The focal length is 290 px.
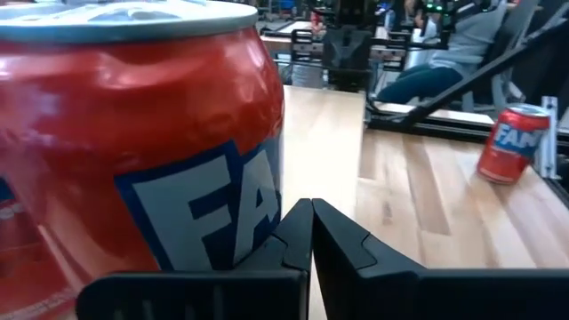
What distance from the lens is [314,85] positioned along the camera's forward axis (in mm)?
468

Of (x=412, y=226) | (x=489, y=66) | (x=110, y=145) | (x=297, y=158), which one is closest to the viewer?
(x=110, y=145)

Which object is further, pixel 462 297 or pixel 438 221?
pixel 438 221

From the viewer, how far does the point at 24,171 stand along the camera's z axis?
0.198 ft

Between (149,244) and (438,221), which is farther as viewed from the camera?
(438,221)

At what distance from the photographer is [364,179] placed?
483mm

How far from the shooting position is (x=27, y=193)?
2.52 inches

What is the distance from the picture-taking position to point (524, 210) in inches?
16.71

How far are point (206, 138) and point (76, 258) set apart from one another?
0.151 ft

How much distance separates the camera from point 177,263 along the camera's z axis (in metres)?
0.069

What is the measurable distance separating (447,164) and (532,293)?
0.566 m

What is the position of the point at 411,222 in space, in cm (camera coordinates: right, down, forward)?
(17.3, 8.3, 39.7)

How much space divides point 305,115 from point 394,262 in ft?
0.932

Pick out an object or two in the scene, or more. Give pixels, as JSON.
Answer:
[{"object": "seated person", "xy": [444, 53]}]

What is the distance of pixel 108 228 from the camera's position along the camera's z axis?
0.212 feet

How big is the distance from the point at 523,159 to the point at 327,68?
340mm

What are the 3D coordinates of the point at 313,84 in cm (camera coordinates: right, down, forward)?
(4.4, -12.6, 46.8)

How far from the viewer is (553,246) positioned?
0.364 meters
